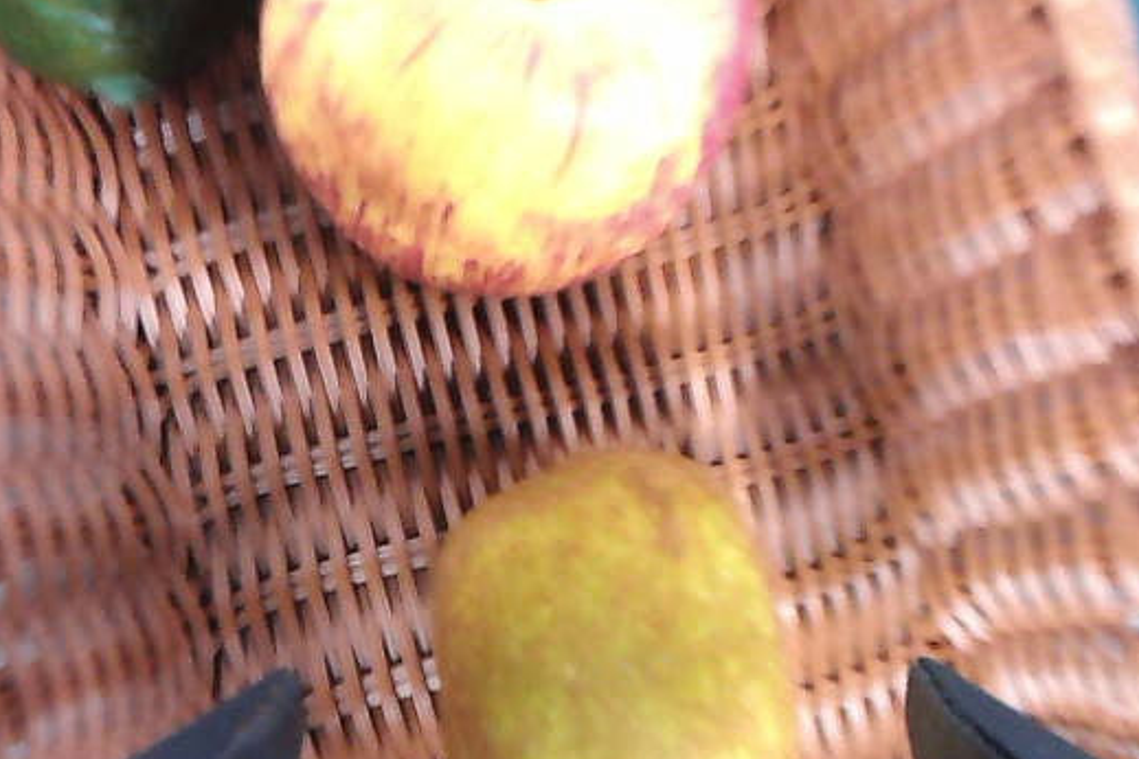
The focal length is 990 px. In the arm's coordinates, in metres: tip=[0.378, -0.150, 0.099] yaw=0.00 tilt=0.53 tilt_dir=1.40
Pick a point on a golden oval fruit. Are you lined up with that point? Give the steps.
Golden oval fruit: pixel (615, 683)
Spot straight below the gripper: (605, 683)
Error right in the picture ≈ 0.001 m
Error up in the picture ≈ 0.000 m
Picture right, in the arm's axes = (cos(yaw), sin(yaw)) = (cos(0.00), sin(0.00)) = (1.000, 0.000)
Picture up, in the arm's axes = (-sin(yaw), cos(yaw)) = (0.000, 1.000)
Move = error right × picture right + error up × picture up = 0.001 × (1.000, 0.000) + 0.000 × (0.000, 1.000) = (0.001, 0.000) m
New position = tip + move = (0.378, -0.150) + (0.001, 0.000) = (0.379, -0.150) m
Length of the move = √(0.001² + 0.000²) = 0.001 m
Lined up (within 0.02 m)? 0.001 < 0.02, so yes
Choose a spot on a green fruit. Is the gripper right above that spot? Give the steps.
Green fruit: pixel (86, 5)
Spot straight below the gripper: (605, 683)
Error right in the picture ≈ -0.076 m
Error up in the picture ≈ 0.099 m
Picture right, in the arm's axes = (cos(yaw), sin(yaw)) = (cos(0.00), sin(0.00)) = (1.000, 0.000)
Picture up, in the arm's axes = (-sin(yaw), cos(yaw)) = (0.000, 1.000)
Move = error right × picture right + error up × picture up = -0.076 × (1.000, 0.000) + 0.099 × (0.000, 1.000) = (-0.076, 0.099) m
New position = tip + move = (0.378, -0.150) + (-0.076, 0.099) = (0.302, -0.051) m
Length of the move = √((-0.076)² + 0.099²) = 0.125 m
Lined up (within 0.02 m)? 0.125 ≥ 0.02, so no
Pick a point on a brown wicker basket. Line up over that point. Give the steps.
Brown wicker basket: pixel (990, 365)
Spot straight below the gripper: (605, 683)
Error right in the picture ≈ 0.067 m
Error up in the picture ≈ 0.051 m
Picture right, in the arm's axes = (cos(yaw), sin(yaw)) = (cos(0.00), sin(0.00)) = (1.000, 0.000)
Picture up, in the arm's axes = (-sin(yaw), cos(yaw)) = (0.000, 1.000)
Move = error right × picture right + error up × picture up = 0.067 × (1.000, 0.000) + 0.051 × (0.000, 1.000) = (0.067, 0.051) m
New position = tip + move = (0.378, -0.150) + (0.067, 0.051) = (0.445, -0.099) m
Length of the move = √(0.067² + 0.051²) = 0.084 m
Lined up before moving (within 0.02 m)? 0.084 ≥ 0.02, so no
